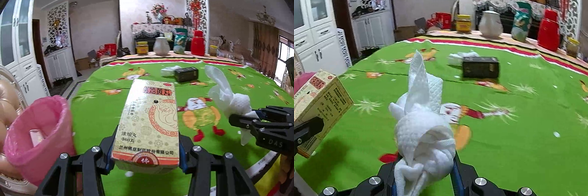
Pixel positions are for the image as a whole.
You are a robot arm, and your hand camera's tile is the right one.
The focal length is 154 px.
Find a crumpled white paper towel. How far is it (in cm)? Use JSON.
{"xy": [422, 129], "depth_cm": 9.2}
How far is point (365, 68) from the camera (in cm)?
42.3
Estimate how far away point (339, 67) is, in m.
1.77
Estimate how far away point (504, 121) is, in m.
0.21
